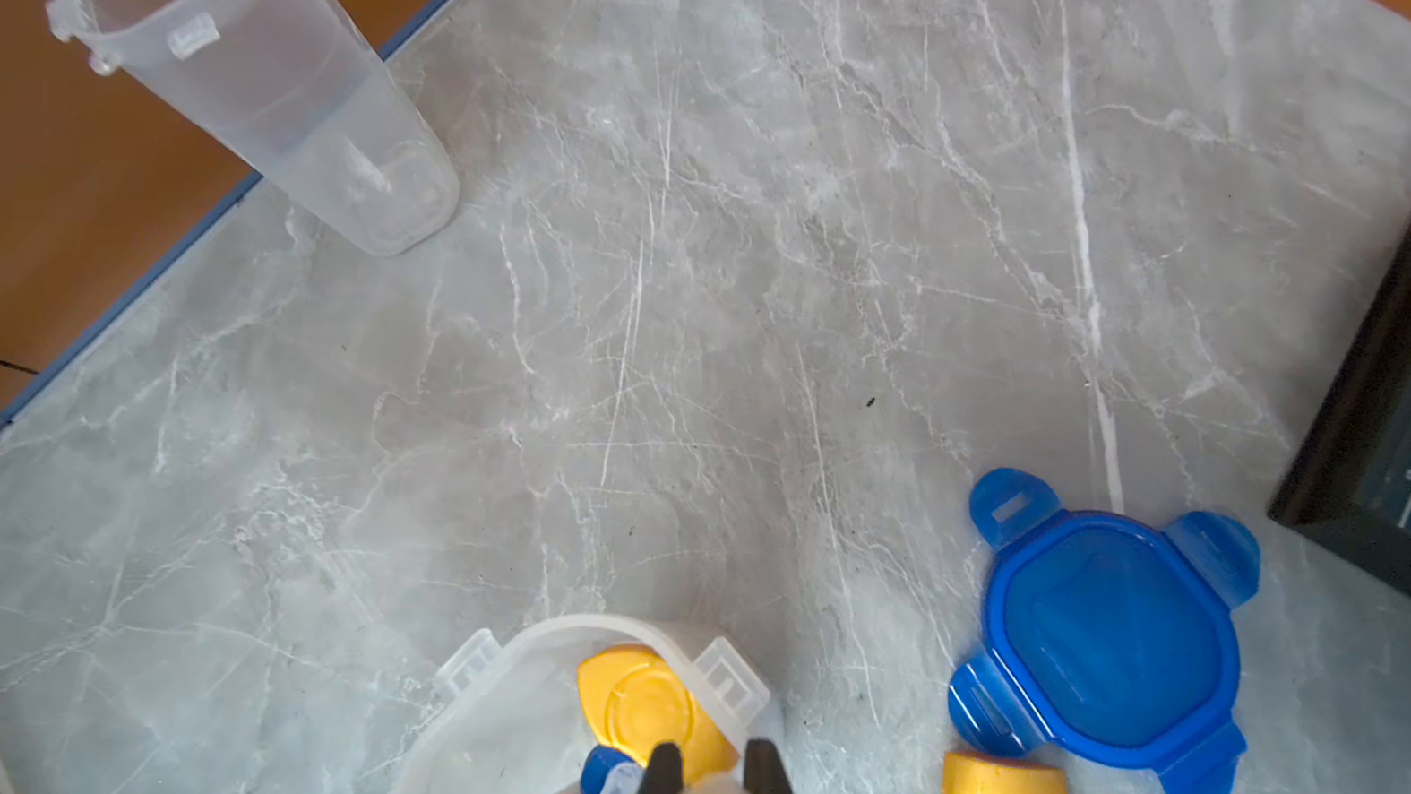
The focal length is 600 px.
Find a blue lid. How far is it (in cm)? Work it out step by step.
Location: (1104, 669)
Edges: (1079, 754), (1130, 519)
Apparent span = √((1130 − 1079)² + (754 − 519)²) = 240 px
True span ≈ 8.4 cm
Distance from the camera = focal length × true span / apparent span = 600 × 8.4 / 240 = 21.0 cm
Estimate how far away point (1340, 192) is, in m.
0.264
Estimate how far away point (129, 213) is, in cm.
37.3
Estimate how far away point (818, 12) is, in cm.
32.7
